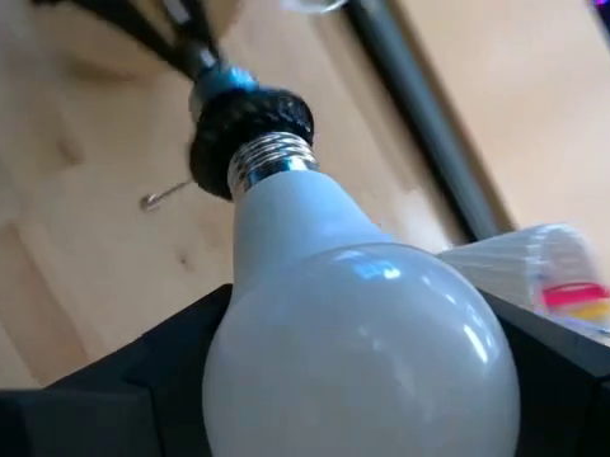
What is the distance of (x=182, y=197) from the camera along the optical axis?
0.312 meters

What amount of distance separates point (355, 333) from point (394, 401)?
0.036 ft

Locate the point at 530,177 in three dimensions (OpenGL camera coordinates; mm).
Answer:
(341, 78, -619)

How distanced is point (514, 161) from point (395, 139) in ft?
0.844

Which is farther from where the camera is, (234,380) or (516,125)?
(516,125)

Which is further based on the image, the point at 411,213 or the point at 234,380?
the point at 411,213

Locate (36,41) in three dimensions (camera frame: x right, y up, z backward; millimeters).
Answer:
(-187, 130, -286)

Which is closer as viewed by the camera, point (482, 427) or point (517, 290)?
point (482, 427)

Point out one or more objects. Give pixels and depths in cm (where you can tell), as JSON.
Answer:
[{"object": "white rounded lightbulb", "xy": [357, 316], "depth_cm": 6.1}, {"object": "black socket", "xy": [231, 121]}]

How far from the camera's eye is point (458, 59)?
23.41 inches

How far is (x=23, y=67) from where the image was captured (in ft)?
0.910

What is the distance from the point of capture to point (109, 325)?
26.5 cm

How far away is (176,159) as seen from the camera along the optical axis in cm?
31.8

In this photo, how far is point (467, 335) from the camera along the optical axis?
2.51 inches

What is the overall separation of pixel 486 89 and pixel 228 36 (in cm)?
41.9

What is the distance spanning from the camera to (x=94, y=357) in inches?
10.09

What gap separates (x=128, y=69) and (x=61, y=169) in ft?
0.316

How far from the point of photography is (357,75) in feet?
1.470
